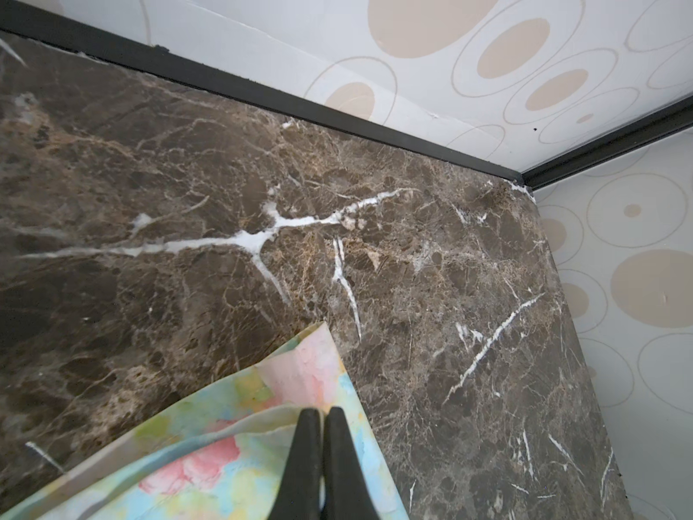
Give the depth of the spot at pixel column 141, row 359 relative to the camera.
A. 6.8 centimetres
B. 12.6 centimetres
B.

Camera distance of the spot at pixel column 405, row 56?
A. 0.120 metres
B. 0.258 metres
B.

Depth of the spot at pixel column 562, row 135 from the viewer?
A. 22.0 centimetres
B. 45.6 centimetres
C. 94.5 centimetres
B.

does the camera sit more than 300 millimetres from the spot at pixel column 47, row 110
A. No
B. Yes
A.

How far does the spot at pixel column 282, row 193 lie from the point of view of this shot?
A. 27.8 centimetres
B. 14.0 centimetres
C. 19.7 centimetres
C.

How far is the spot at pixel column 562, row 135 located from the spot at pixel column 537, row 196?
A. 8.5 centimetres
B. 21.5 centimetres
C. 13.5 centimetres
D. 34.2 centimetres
C.

